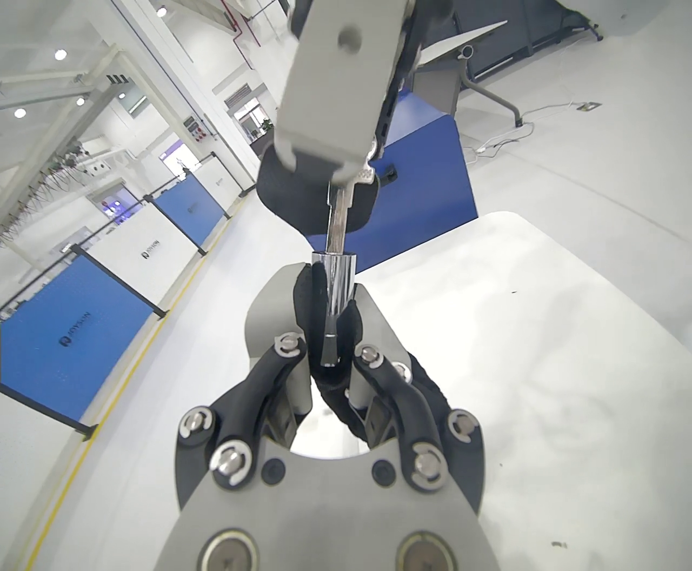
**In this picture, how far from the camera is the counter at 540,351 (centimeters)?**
32.0

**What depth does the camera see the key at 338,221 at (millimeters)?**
114

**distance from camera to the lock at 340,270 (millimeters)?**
111

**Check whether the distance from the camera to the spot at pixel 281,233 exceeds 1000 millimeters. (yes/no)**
Yes

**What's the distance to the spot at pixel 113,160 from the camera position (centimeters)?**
470.6

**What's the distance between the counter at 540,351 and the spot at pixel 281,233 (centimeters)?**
294.9

